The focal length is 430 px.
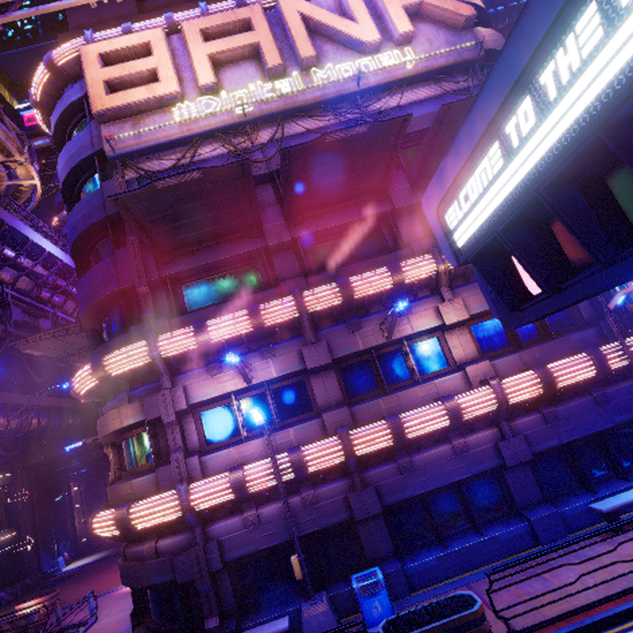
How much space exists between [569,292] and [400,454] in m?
12.2

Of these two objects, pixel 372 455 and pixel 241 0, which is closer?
pixel 372 455

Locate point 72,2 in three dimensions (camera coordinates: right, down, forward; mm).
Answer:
(-9973, -12822, 15936)

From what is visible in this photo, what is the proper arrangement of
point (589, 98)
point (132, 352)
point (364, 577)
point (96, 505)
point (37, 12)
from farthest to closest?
point (96, 505) → point (37, 12) → point (132, 352) → point (364, 577) → point (589, 98)

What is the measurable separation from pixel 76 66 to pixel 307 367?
16.1m

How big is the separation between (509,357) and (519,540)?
5.45m

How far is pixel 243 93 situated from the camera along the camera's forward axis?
15930mm

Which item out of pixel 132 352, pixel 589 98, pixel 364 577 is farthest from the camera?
pixel 132 352

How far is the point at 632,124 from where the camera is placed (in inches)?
81.9

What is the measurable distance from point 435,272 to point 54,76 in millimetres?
18045

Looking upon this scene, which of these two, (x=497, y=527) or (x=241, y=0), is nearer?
(x=497, y=527)

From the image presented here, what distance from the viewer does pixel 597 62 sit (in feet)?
7.33

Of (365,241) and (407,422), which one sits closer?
(407,422)

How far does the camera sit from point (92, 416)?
38813 mm

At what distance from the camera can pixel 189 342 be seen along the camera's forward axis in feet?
46.0

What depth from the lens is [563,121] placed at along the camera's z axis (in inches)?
102

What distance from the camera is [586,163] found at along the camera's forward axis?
241cm

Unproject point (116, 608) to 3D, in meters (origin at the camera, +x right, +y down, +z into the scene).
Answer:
(-9.74, 13.95, 21.75)

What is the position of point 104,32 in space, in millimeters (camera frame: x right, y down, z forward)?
(-9029, -12061, 16813)

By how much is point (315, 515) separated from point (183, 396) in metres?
5.53

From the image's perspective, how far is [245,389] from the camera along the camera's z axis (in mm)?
14789

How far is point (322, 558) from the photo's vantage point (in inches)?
558

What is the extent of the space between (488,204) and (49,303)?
2945 cm
